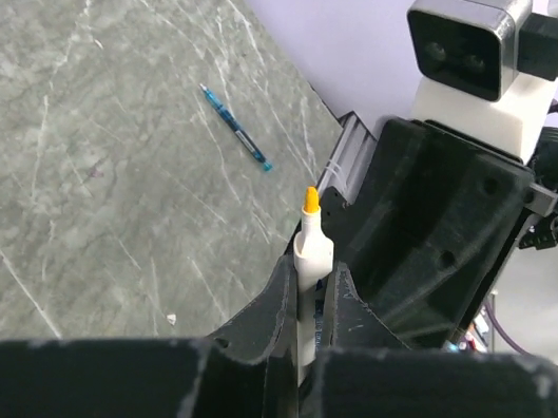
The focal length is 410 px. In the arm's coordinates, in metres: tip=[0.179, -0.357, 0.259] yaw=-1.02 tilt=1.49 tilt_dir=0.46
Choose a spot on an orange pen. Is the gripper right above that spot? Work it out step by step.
Orange pen: pixel (308, 241)
Spot straight below the gripper: (65, 366)
Offset right in the picture ≈ -0.020 m (as if seen from straight overhead; perspective puts the point's pixel right of the landing spot)
Offset up in the picture ≈ -0.003 m
Picture right, in the arm's axes = (cos(yaw), sin(yaw)) = (cos(-1.02), sin(-1.02)) = (0.523, -0.852)
Picture up, in the arm's axes = (-sin(yaw), cos(yaw)) = (0.852, 0.523)
Move = offset right × picture right + offset up × picture up = -0.020 × (0.523, -0.852) + (-0.003) × (0.852, 0.523) = (-0.013, 0.015) m
Target = tip + move = (0.179, -0.357) + (-0.013, 0.015) = (0.166, -0.342) m
Length of the move = √((-0.013)² + 0.015²) = 0.01985 m
Lined up (within 0.02 m)? 0.01985 < 0.02, so yes
